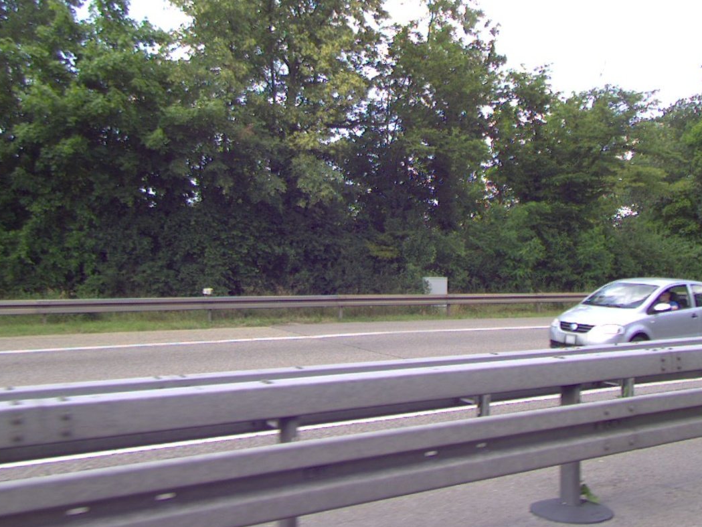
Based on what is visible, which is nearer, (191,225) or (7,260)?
(7,260)

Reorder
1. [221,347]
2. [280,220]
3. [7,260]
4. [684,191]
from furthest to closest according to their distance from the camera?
[684,191], [280,220], [7,260], [221,347]

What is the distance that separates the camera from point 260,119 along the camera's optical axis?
23820 millimetres

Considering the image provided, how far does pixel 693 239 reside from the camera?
34.9 metres

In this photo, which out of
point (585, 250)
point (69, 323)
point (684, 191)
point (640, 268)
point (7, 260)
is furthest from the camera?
point (684, 191)

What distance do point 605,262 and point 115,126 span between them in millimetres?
20908

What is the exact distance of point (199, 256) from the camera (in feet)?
64.9

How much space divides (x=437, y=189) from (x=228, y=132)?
9.69m

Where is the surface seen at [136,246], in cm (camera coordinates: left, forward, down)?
(619, 1883, -46)

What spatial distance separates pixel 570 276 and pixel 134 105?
19.3m

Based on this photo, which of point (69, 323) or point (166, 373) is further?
point (69, 323)

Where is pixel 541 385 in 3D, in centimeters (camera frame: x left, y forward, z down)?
(-115, 402, 71)

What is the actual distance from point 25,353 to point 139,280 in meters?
7.12

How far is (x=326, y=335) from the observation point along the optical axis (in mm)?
15424

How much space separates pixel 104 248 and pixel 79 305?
3353mm

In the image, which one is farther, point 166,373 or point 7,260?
point 7,260

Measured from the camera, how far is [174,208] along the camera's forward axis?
766 inches

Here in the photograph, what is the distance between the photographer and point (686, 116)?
36877mm

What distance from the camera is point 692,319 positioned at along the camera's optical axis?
12.5 m

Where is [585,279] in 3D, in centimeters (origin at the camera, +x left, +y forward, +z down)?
(-1022, 2903, 68)

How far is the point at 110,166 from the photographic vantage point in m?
18.0

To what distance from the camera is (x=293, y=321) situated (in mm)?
18186

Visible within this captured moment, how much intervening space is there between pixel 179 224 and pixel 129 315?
3794 mm
